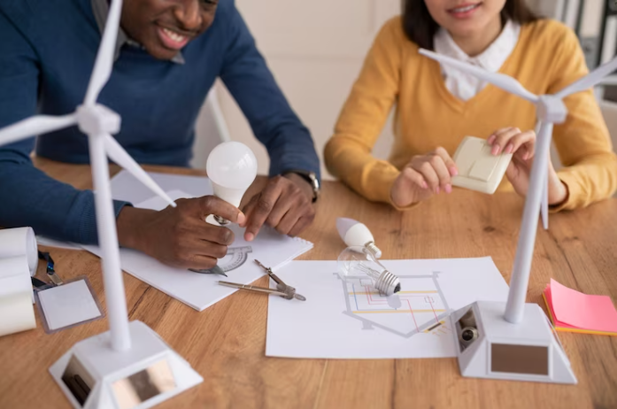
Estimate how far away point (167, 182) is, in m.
1.263
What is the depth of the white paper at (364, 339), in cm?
83.4
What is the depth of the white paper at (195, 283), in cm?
94.5
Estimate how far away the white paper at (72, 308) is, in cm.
83.6
